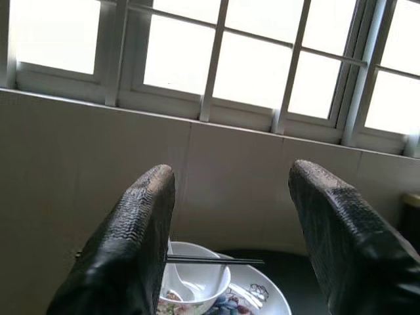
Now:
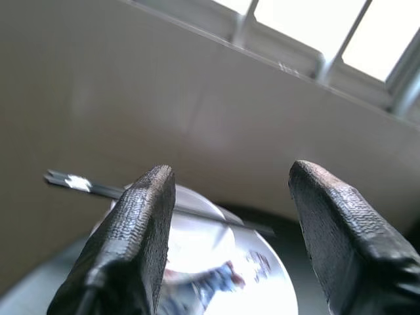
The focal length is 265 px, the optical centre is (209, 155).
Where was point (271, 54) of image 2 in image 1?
[233, 119]
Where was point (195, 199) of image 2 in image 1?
[195, 248]
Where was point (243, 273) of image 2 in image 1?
[248, 305]
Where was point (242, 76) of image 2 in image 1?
[212, 142]
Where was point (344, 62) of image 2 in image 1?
[290, 112]
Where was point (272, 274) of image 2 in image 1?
[270, 298]
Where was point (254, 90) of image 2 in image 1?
[224, 151]
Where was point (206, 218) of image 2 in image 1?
[205, 262]
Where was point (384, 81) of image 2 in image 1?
[327, 118]
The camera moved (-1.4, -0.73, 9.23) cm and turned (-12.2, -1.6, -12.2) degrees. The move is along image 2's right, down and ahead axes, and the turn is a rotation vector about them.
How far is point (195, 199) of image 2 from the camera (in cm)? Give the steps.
Same point in image 1: (195, 248)
Lens distortion: small
Without the rotation = (195, 248) rotated by (12.2, 1.6, 12.2) degrees = (190, 185)
Shift in y = 185 − 199 = -14 px
Pixels from centre = 185 − 155 = 30 px
Depth = (focal length × move down − pixels from centre × move ahead) / shift = (265 × (-0.73) − 30 × 9.23) / (-14) = (-193.45 − 276.9) / (-14) = -470.35 / (-14) = 33.6 cm
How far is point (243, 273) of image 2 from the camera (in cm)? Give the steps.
Same point in image 1: (248, 305)
Lens distortion: small
Without the rotation = (248, 305) rotated by (12.2, 1.6, 12.2) degrees = (228, 243)
Shift in y = 243 − 273 = -30 px
Pixels from centre = 243 − 155 = 88 px
Depth = (focal length × move down − pixels from centre × move ahead) / shift = (265 × (-0.73) − 88 × 9.23) / (-30) = (-193.45 − 812.24) / (-30) = -1005.69 / (-30) = 33.5 cm
